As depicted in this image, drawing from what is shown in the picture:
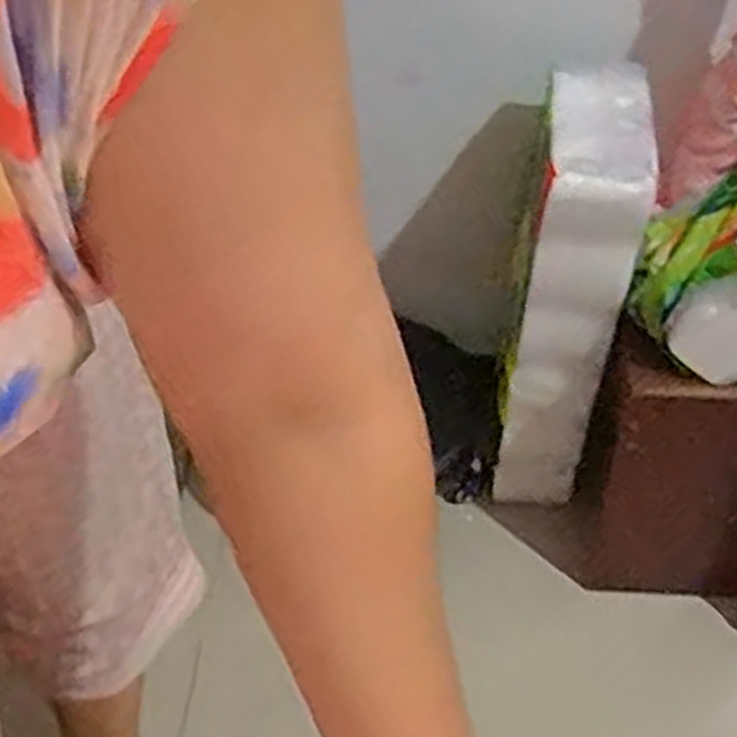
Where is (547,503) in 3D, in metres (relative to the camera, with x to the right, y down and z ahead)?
(0.230, 0.173, 1.276)

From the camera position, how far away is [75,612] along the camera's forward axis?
80.6 cm

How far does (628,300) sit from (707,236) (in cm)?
10.4

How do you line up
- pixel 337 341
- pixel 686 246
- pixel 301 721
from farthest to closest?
pixel 301 721 → pixel 686 246 → pixel 337 341

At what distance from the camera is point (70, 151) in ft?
0.89

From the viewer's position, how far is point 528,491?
127.8 cm

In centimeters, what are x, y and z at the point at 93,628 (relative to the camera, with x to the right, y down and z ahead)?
(-22.9, 21.6, 84.0)

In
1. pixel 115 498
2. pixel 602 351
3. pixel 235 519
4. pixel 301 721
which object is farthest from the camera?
pixel 301 721

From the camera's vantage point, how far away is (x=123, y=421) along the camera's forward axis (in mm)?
697

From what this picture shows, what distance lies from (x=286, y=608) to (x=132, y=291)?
16.8 centimetres

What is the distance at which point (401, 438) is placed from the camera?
1.343ft

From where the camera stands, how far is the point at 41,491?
0.67m

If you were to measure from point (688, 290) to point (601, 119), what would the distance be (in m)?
0.20

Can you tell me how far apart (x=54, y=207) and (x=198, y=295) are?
0.241 ft

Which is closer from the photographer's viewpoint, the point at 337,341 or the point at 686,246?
the point at 337,341

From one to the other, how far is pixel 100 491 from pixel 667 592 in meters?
0.79

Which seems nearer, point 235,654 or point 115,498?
point 115,498

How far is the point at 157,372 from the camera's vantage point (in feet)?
1.31

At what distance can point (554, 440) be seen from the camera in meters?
1.20

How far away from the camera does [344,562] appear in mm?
412

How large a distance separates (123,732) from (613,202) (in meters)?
0.69

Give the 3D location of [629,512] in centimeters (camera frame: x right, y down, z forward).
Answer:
(32.0, 17.6, 121.1)

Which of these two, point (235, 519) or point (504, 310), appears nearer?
point (235, 519)
